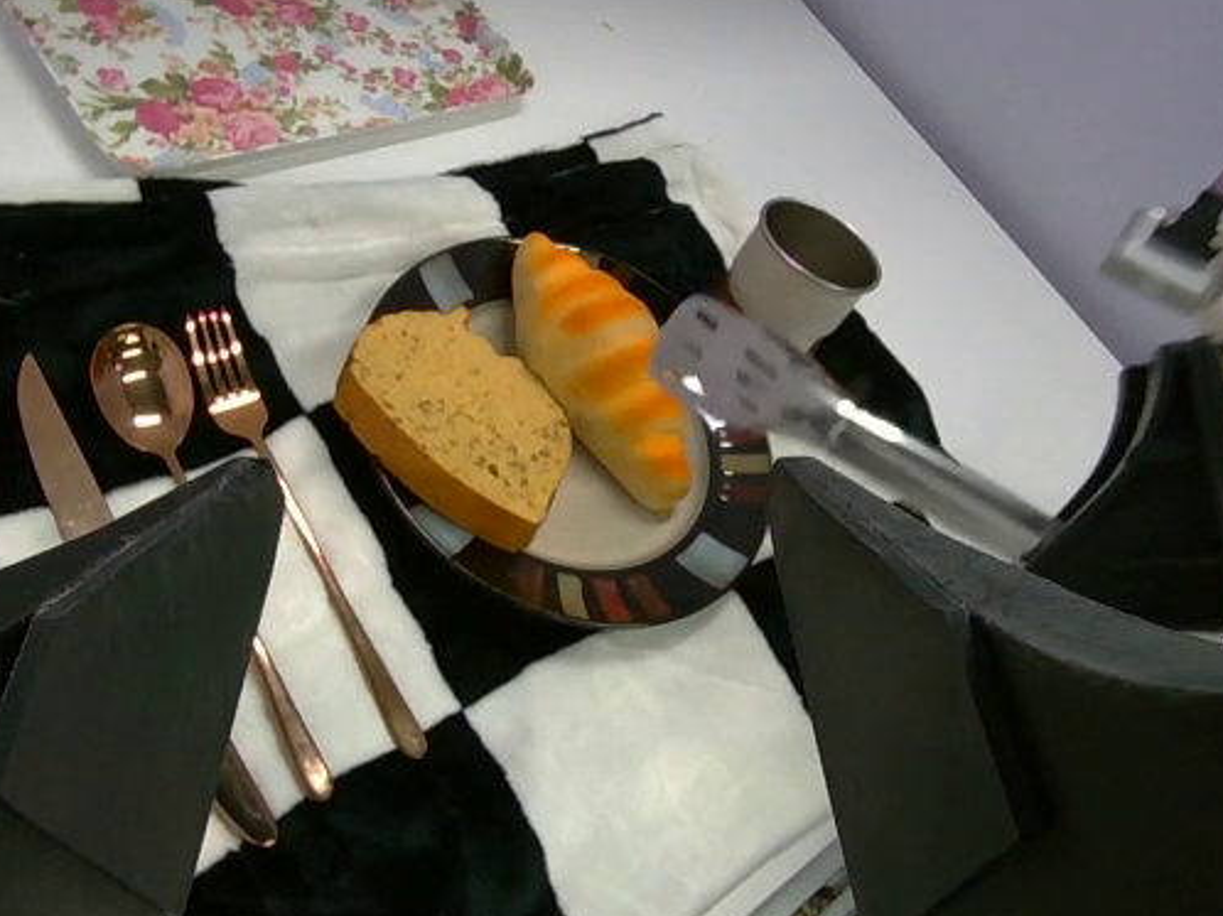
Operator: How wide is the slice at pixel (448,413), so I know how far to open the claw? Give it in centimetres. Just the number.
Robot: 11.1
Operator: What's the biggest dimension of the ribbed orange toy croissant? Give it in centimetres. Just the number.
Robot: 15.2
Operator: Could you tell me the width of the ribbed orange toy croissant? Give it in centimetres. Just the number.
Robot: 6.1
